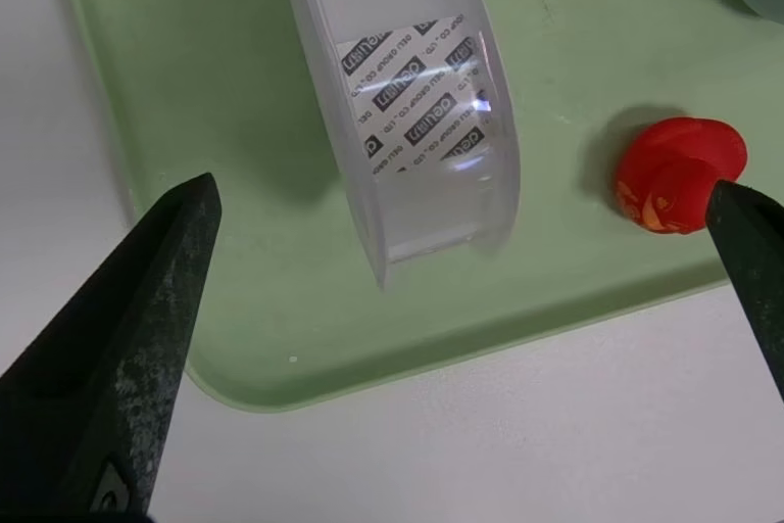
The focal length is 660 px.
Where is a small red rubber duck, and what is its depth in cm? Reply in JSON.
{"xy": [685, 153], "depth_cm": 24.3}
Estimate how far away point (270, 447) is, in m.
0.26
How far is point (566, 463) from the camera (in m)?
0.29
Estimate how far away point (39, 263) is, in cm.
22.9
